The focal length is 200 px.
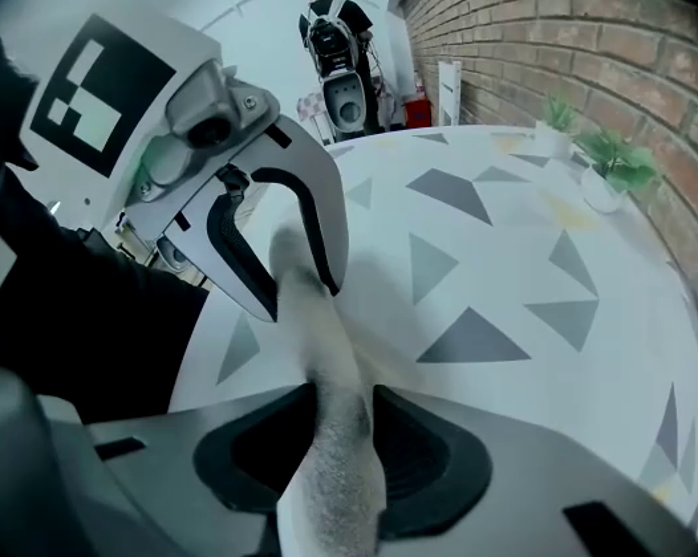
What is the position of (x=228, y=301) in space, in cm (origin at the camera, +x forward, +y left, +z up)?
(21.0, 13.9, -2.5)

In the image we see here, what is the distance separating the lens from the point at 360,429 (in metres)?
0.094

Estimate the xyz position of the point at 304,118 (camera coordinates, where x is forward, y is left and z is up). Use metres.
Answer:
(1.756, 0.449, 1.652)

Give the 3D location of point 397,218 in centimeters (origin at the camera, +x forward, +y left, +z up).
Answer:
(21.1, -5.2, 6.6)

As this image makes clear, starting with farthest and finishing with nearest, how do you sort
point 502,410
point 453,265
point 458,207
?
point 458,207, point 453,265, point 502,410

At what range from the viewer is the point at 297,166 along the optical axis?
0.099m

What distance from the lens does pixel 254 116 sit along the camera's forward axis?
0.074m

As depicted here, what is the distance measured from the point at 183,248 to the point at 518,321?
227 mm

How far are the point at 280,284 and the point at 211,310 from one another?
0.460 feet

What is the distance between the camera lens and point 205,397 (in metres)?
0.147

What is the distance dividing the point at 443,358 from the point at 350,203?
0.206 m

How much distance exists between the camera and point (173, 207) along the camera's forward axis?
8.6cm

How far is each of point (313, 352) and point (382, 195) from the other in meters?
0.205

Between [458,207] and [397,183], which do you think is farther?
[397,183]

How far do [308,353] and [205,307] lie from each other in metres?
0.186

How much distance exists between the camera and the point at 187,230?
3.72 inches

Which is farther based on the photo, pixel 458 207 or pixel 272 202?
pixel 272 202

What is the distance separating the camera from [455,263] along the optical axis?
16.1 centimetres

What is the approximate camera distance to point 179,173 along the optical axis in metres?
0.074

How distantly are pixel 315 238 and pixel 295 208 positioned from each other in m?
0.186

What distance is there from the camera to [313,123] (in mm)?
1829

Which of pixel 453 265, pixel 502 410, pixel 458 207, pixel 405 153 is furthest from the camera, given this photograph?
pixel 405 153

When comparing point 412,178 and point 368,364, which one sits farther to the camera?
point 412,178
